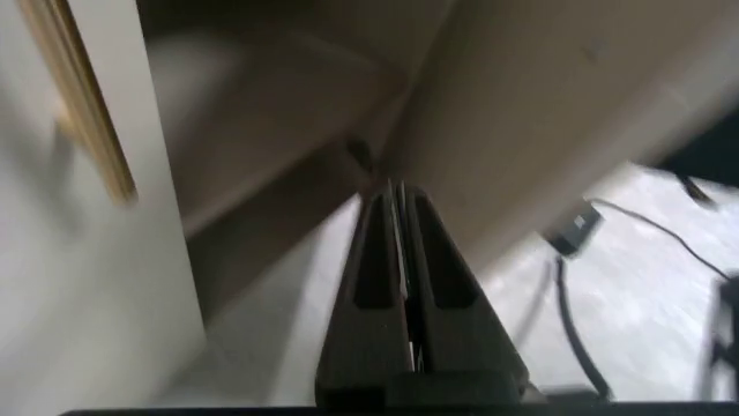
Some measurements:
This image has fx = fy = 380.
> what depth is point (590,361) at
around 79.3 cm
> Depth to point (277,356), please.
around 69.9 cm
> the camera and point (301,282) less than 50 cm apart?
no
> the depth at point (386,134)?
around 62.5 cm
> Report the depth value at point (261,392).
around 65.7 cm
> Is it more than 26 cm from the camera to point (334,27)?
yes
